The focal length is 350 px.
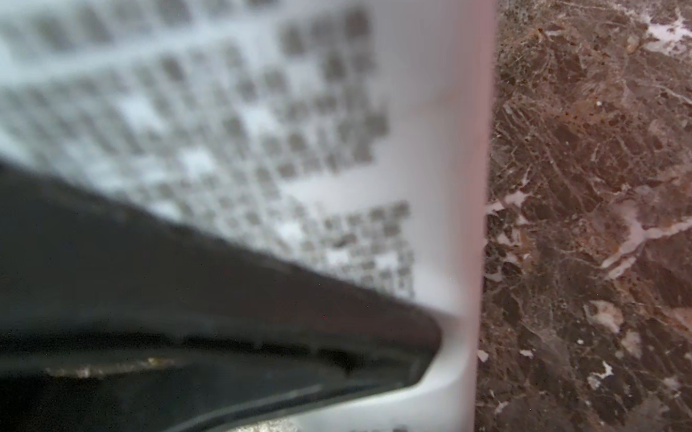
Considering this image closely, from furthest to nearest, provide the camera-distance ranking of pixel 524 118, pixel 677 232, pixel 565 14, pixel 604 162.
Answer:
pixel 565 14, pixel 524 118, pixel 604 162, pixel 677 232

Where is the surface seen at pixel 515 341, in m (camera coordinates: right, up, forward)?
(0.079, -0.055, 0.149)

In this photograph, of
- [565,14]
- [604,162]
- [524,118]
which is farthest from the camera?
[565,14]

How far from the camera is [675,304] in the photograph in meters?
0.138

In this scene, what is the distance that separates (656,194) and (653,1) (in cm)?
12.1

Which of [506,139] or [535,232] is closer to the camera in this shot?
[535,232]

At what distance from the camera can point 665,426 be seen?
0.122m

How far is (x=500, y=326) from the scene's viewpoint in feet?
0.503

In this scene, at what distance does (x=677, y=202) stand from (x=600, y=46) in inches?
3.85

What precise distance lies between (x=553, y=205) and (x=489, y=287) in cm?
5.3

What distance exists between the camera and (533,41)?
21.1cm

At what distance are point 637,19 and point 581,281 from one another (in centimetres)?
15.7

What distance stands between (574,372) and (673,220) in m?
0.087

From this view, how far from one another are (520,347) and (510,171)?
0.285 ft

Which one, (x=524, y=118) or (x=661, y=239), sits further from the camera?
(x=524, y=118)

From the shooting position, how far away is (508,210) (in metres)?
0.174

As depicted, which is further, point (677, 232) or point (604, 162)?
point (604, 162)

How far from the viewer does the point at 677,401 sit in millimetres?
124

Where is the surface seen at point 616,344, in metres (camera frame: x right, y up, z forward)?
(0.122, -0.054, 0.138)

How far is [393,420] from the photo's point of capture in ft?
0.239

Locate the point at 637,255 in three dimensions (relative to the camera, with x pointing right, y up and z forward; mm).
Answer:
(140, -17, 150)

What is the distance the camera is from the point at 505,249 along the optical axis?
16.7cm

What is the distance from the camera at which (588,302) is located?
0.148 meters
